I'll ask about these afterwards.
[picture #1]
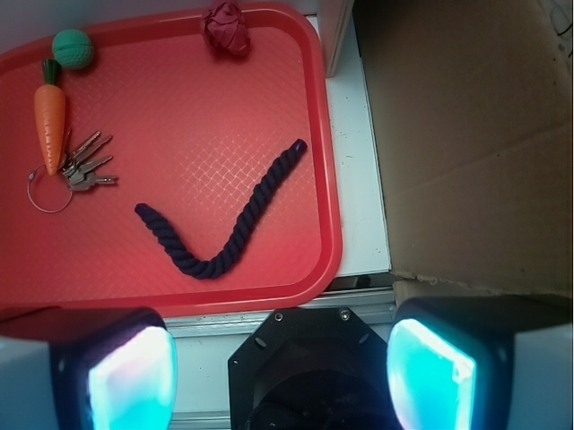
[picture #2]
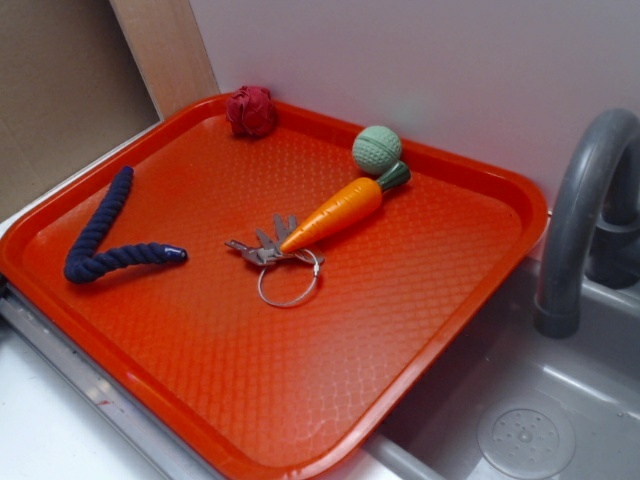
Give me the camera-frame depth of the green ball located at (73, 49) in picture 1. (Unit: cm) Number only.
28.5
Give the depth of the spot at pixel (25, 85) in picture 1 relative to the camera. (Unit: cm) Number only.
31.1
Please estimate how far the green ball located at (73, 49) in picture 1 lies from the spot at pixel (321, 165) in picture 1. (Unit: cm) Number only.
28.2
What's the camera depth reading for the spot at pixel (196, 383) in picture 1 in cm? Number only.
28.7
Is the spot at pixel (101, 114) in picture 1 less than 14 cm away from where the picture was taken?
no
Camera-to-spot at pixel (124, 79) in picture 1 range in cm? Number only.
30.9
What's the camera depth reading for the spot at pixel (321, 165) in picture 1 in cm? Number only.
28.9
